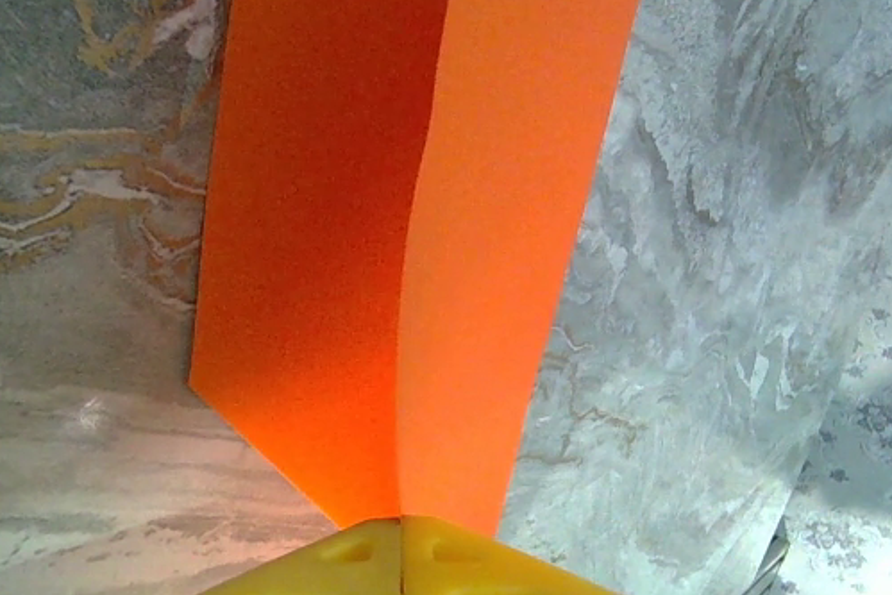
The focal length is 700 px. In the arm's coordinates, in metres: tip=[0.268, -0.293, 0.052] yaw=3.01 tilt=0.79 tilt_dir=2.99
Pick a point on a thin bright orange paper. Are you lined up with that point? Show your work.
Thin bright orange paper: at (431, 18)
Where the gripper would land if lowered vertically: (236, 432)
Gap right in the image ~ 0.010 m
Gap up in the image ~ 0.066 m
Image right, in the arm's axes = (cos(yaw), sin(yaw)) = (cos(3.01), sin(3.01)) = (-0.991, 0.131)
Image up, in the arm's axes = (-sin(yaw), cos(yaw)) = (-0.131, -0.991)
Move = gap right * image right + gap up * image up = 0.010 * (-0.991, 0.131) + 0.066 * (-0.131, -0.991) = (-0.019, -0.064) m
Target = tip + move = (0.268, -0.293) + (-0.019, -0.064) = (0.249, -0.357) m
Length of the move = sqrt((-0.019)**2 + (-0.064)**2) = 0.067 m
Lined up (within 0.02 m)? 0.067 >= 0.02, so no
